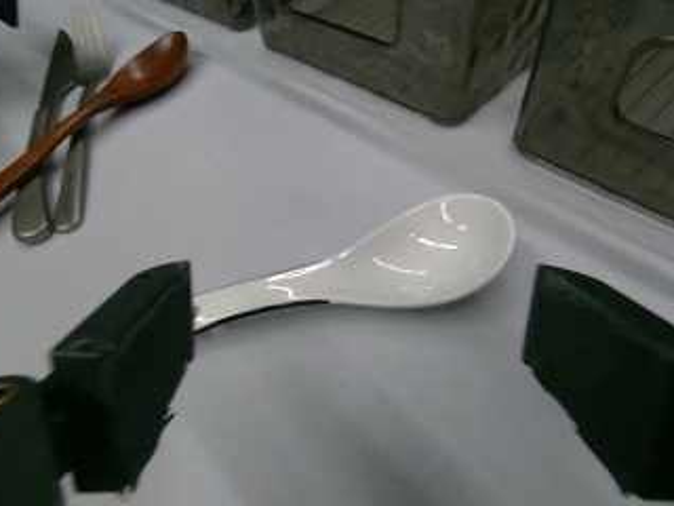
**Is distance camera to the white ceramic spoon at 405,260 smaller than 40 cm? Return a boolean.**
true

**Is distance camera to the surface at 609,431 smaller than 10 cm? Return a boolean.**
true

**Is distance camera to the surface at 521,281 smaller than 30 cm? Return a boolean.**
true

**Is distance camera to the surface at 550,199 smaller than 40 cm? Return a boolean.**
true

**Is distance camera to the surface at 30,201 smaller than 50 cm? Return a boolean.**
true

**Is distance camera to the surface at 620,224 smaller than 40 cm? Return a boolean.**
true

